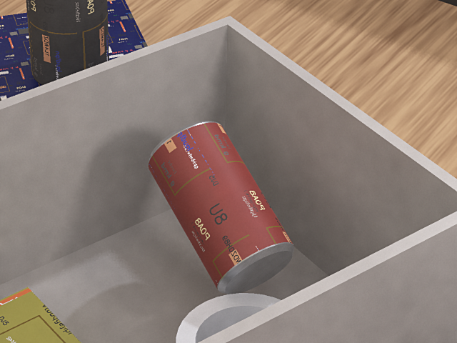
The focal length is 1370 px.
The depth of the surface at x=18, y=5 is 57.4 inches.
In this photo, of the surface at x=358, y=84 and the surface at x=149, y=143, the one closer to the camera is the surface at x=149, y=143.
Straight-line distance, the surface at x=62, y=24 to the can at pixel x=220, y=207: 12.1 inches.
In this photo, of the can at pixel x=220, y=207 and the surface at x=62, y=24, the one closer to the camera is the can at pixel x=220, y=207.
